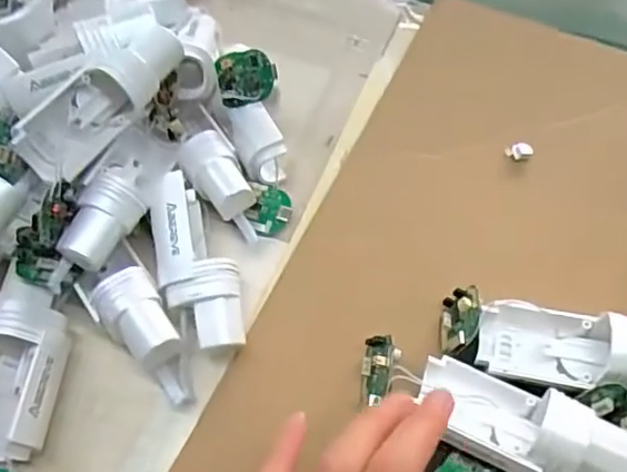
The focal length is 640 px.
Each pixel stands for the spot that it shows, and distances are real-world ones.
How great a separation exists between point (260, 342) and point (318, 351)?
0.096ft

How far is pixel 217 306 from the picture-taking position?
31.2cm

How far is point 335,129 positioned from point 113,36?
13.7 centimetres

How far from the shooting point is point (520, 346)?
30.2 centimetres

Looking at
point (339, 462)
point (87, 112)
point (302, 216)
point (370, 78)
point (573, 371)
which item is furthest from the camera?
point (370, 78)

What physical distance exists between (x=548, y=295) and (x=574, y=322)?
0.048 metres

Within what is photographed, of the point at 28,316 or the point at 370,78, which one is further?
the point at 370,78

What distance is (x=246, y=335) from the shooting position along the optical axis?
0.319 metres

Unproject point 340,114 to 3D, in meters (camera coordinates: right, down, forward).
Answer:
(0.017, -0.076, 0.400)

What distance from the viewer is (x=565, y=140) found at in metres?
0.381

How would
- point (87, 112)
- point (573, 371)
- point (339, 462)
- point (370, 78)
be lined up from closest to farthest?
point (339, 462) → point (573, 371) → point (87, 112) → point (370, 78)

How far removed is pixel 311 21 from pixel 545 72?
0.157 meters

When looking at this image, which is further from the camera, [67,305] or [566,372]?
[67,305]

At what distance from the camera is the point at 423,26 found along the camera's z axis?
0.423 meters

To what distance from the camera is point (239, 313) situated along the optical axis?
1.044 ft

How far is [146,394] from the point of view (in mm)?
311

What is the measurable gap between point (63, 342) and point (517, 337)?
8.58 inches

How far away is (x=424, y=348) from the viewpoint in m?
0.326

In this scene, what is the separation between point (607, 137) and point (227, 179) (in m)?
0.228

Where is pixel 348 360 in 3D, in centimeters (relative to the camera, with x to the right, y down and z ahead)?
(1.8, 6.3, 32.3)

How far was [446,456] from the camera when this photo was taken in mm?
280

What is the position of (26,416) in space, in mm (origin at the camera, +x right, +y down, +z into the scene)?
(-127, 80, 282)

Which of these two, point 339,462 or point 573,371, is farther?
point 573,371
